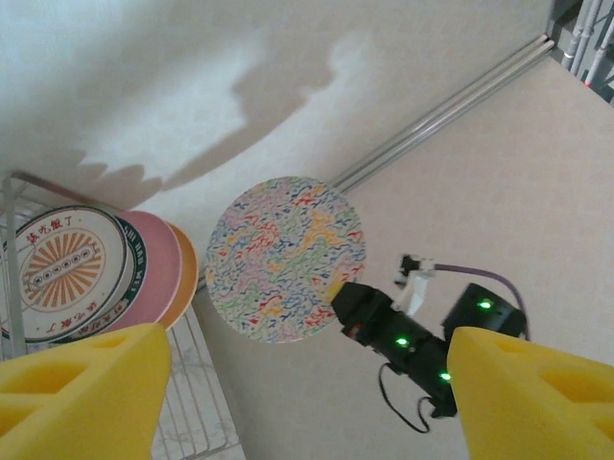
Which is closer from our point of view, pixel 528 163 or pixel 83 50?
pixel 83 50

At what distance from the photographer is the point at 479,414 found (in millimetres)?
79

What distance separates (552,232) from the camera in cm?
67.1

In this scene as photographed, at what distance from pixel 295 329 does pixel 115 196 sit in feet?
1.17

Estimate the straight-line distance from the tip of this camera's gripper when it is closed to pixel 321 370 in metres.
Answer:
0.72

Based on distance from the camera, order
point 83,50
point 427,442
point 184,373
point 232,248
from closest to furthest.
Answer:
1. point 83,50
2. point 232,248
3. point 427,442
4. point 184,373

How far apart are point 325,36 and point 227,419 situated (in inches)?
27.48

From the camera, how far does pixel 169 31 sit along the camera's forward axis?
16.55 inches

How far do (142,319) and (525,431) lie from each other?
49.3 cm

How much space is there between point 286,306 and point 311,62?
352 mm

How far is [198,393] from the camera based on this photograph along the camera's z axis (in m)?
0.70

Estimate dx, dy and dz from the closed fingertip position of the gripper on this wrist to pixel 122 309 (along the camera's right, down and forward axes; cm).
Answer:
(-22.7, 7.0, 36.4)

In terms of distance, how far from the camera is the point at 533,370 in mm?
69

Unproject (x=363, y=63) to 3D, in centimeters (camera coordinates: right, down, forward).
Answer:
(9.1, -26.0, 59.1)

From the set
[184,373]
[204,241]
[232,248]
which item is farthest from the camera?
[204,241]

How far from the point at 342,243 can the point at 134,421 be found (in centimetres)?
46.4

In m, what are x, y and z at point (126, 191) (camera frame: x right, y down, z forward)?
(-0.286, -0.059, 0.596)

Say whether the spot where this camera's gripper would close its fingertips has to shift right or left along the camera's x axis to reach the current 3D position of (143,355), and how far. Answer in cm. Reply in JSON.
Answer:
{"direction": "left", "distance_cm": 3.7}

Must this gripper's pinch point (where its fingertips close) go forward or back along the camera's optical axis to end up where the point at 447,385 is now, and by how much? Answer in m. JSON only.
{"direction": "forward", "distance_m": 0.278}

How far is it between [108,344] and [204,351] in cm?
77.1

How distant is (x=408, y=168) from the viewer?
81.5cm

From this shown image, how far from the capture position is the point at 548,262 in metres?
0.66

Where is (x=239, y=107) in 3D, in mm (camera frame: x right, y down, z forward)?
(-98, -179, 556)

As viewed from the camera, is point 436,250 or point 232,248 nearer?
point 232,248

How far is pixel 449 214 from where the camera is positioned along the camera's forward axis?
2.469 ft

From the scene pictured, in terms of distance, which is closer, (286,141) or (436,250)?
(286,141)

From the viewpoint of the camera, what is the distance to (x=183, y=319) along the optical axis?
0.80 meters
